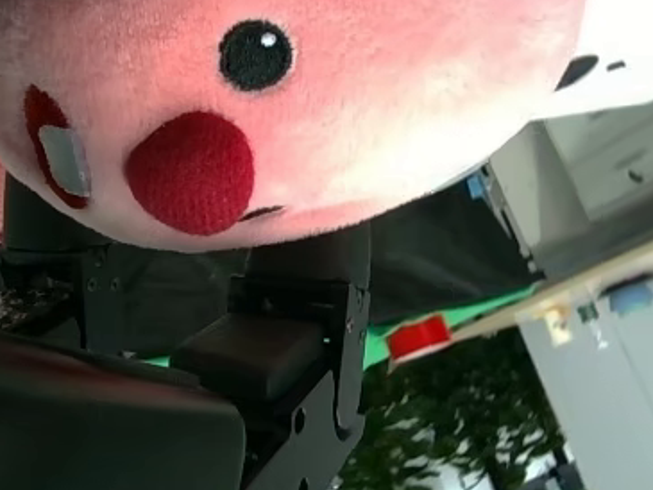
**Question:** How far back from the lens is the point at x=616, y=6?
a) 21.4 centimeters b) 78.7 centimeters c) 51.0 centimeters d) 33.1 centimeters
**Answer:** c) 51.0 centimeters

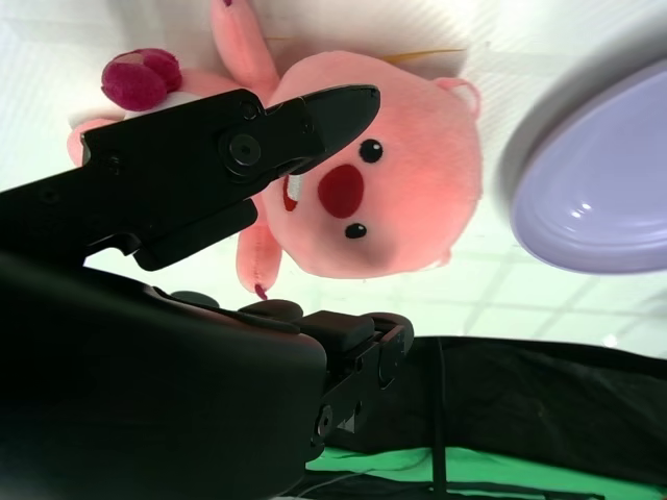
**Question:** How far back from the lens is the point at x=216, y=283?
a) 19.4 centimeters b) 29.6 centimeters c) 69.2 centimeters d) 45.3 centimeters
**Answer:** d) 45.3 centimeters

